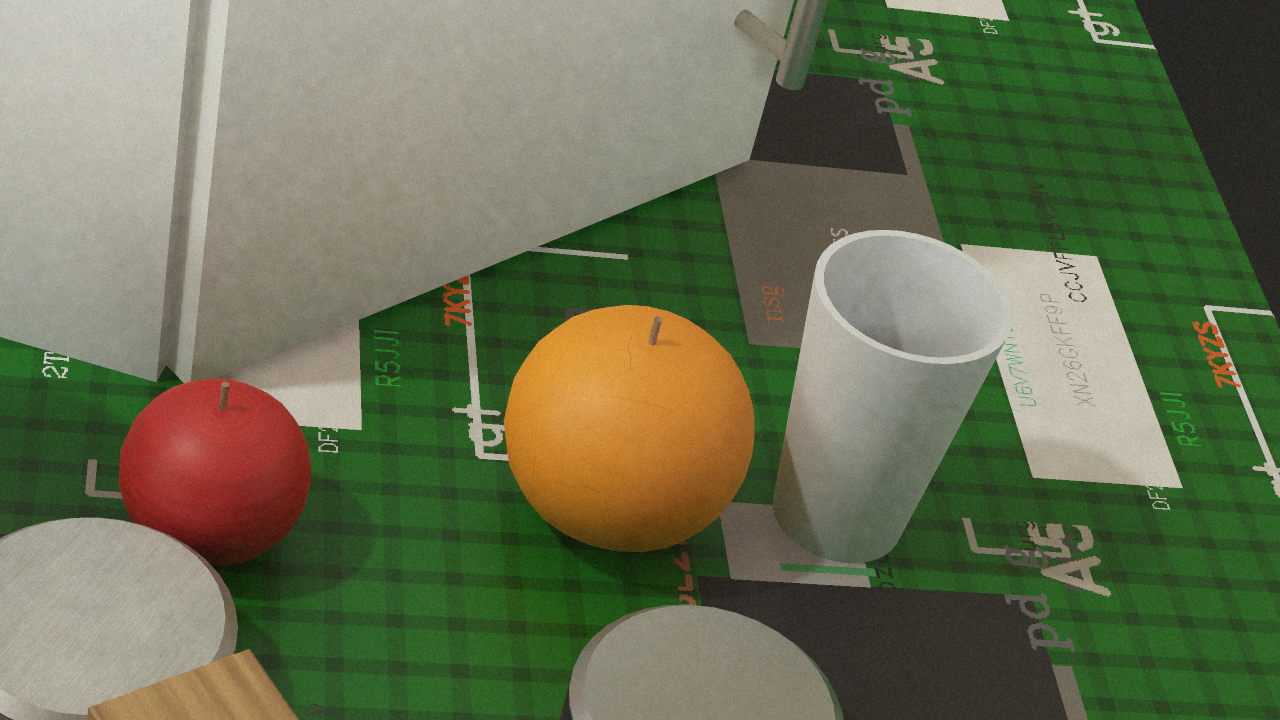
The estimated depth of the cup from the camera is 78.3 centimeters.
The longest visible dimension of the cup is 11.4 centimeters.
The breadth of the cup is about 5.8 centimeters.
